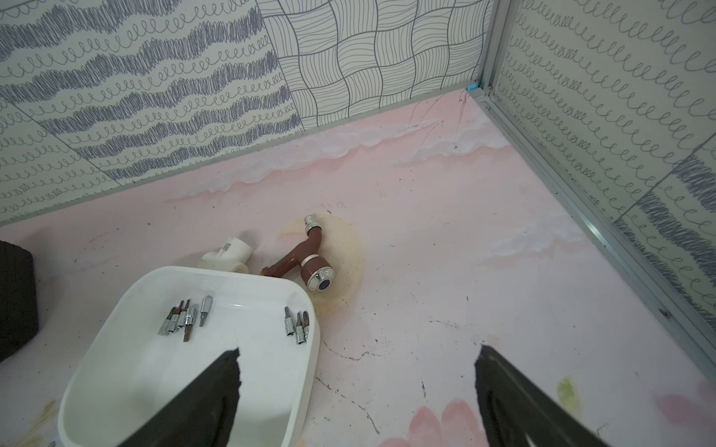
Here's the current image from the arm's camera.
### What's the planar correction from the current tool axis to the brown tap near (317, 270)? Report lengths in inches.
Left by 1.9 inches and down by 3.9 inches

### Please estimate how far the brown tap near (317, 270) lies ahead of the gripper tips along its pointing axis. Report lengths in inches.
7.1 inches

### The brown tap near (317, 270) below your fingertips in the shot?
No

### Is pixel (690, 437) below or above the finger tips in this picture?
Below

